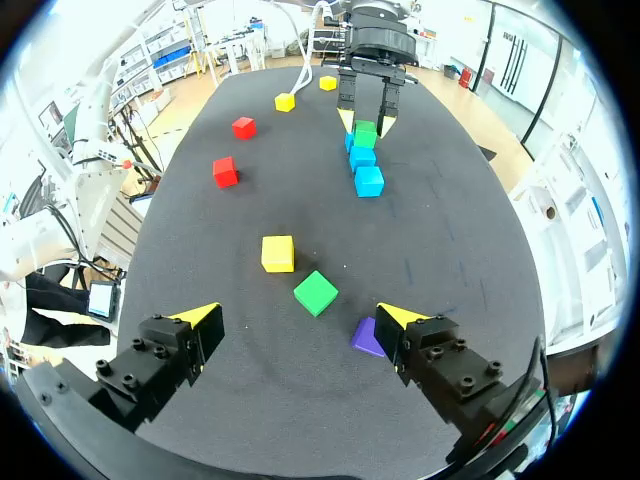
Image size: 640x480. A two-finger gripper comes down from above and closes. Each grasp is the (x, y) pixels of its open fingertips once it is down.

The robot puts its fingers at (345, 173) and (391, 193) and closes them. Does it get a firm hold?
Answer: Yes

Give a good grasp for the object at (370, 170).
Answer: [[346, 185], [386, 185]]

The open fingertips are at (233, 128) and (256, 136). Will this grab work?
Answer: Yes

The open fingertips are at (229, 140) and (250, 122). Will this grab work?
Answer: Yes

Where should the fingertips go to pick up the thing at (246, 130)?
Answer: [[229, 141], [255, 122]]

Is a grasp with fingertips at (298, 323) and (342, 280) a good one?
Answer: Yes

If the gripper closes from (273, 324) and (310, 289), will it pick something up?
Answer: No

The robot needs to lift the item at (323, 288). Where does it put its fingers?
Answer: [[297, 314], [333, 279]]

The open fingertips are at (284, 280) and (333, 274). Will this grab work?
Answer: No

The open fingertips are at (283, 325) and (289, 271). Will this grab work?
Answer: No

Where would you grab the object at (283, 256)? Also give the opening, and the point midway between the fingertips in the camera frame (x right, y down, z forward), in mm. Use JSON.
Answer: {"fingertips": [[257, 259], [304, 257]], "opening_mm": 52, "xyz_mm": [-29, 28, 229]}

